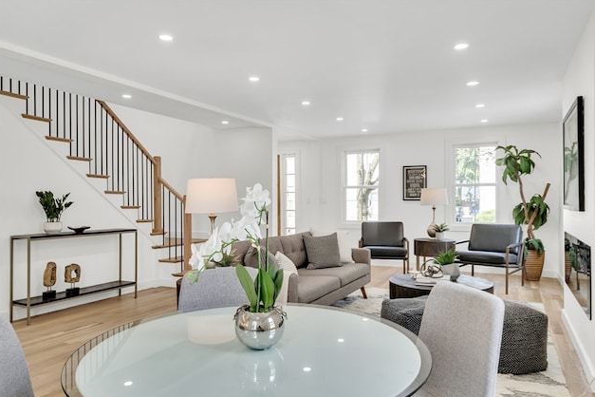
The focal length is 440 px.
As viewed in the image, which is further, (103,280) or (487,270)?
(487,270)

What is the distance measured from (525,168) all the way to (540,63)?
9.68ft

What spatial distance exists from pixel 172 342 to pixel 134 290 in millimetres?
4646

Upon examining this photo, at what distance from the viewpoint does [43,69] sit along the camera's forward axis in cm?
398

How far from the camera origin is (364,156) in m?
8.53

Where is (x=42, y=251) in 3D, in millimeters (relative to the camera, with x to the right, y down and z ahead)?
(-2830, 584, 4845)

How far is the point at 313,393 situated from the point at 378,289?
4913 millimetres

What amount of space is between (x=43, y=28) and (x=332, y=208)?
6.32m

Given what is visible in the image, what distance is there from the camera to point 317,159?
29.0 feet

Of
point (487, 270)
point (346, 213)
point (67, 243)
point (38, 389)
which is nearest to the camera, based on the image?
point (38, 389)

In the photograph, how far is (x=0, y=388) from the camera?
1318 mm

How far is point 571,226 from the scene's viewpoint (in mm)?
3742

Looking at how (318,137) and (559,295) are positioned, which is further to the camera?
(318,137)

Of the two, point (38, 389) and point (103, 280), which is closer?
point (38, 389)

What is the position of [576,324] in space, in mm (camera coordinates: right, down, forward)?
(2318, 1045, 3616)

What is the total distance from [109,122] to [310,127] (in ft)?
11.1

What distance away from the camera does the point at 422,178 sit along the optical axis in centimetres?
788

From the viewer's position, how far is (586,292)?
10.1 feet

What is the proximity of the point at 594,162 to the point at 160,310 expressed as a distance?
4.33 metres

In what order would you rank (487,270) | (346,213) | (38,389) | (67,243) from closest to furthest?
(38,389) → (67,243) → (487,270) → (346,213)

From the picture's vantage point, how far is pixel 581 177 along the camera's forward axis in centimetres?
321

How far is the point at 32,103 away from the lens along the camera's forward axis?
5.93 metres

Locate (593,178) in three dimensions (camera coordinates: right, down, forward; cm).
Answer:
(200, -14, 294)
